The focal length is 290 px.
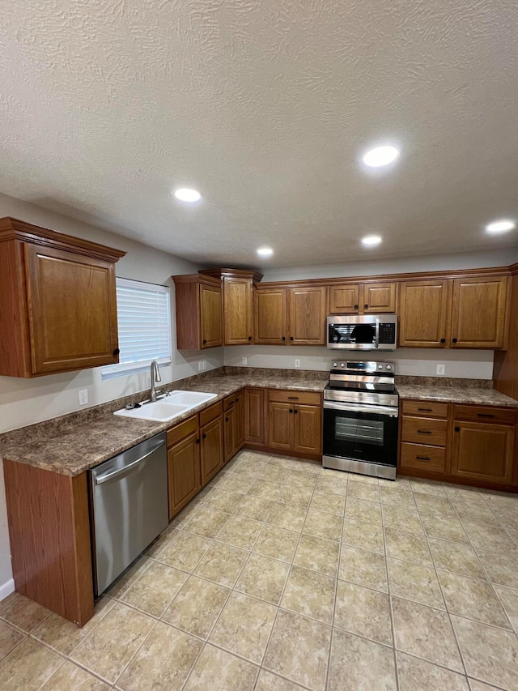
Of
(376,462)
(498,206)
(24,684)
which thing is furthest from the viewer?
(376,462)

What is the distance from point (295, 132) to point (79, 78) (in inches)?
30.9

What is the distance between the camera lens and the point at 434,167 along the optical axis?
1480 mm

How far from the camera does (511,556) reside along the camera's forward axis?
205 centimetres

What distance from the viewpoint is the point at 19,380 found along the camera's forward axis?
183cm

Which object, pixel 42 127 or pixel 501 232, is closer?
pixel 42 127

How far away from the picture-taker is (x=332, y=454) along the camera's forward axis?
3311 mm

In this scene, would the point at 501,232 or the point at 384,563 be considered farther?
the point at 501,232

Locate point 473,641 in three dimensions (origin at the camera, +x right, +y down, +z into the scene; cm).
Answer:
(111, 153, 150)

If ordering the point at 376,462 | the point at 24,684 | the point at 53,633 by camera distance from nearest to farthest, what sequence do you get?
the point at 24,684, the point at 53,633, the point at 376,462

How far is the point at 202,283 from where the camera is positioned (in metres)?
3.30

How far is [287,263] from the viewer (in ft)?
12.3

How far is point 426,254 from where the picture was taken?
3.35 m

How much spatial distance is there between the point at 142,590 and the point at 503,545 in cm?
256

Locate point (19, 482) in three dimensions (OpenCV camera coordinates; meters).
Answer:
(-1.42, 0.81, 1.71)

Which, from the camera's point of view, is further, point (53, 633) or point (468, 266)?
point (468, 266)

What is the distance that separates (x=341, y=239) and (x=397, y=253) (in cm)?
94

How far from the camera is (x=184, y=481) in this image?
2.47 meters

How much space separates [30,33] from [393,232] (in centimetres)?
254

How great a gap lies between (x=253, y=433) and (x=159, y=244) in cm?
248

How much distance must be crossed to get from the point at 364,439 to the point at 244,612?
2009 millimetres

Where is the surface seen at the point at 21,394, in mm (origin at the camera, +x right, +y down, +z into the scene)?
(-1514, 315, 1847)

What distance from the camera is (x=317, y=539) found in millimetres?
2225
